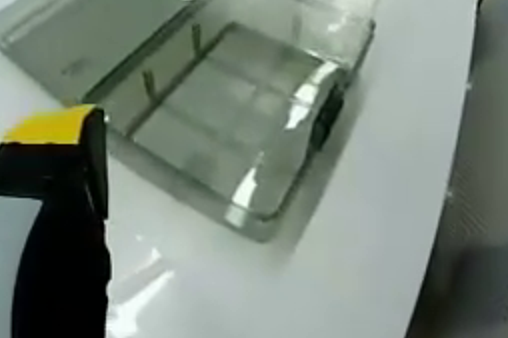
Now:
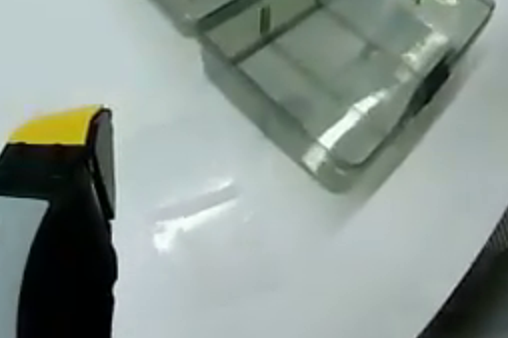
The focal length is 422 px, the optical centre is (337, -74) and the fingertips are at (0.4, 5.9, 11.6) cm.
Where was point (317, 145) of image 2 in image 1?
[231, 203]
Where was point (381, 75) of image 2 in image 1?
[277, 116]
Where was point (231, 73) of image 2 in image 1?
[127, 145]
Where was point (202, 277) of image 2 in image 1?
out of view
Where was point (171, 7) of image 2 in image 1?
[54, 86]
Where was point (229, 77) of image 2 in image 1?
[126, 149]
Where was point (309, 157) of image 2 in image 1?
[228, 214]
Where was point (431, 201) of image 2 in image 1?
[359, 232]
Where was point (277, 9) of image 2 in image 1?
[159, 69]
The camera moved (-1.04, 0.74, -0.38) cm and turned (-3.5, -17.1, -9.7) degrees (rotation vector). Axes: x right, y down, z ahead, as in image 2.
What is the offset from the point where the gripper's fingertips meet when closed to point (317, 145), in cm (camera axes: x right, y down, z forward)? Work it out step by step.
Same point in image 1: (231, 203)
Lens distortion: too large to triangulate
Depth by eye ~ 17.2 cm
Right of the camera ~ -0.9 cm
Down from the camera ~ 9.9 cm
From the fingertips = (right, down, depth) - fingertips = (-0.9, 9.9, 17.2) - (0.4, 5.9, 11.6) = (-1.3, 4.0, 5.6) cm
Between the fingers? no
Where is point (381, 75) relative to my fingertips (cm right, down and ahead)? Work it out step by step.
Same point in image 1: (277, 116)
Lens distortion: too large to triangulate
Depth by eye ~ 26.6 cm
Right of the camera ~ 2.8 cm
Down from the camera ~ 9.8 cm
From the fingertips = (right, down, depth) - fingertips = (2.8, 9.8, 26.6) - (0.4, 5.9, 11.6) = (2.4, 3.9, 15.0) cm
Between the fingers? no
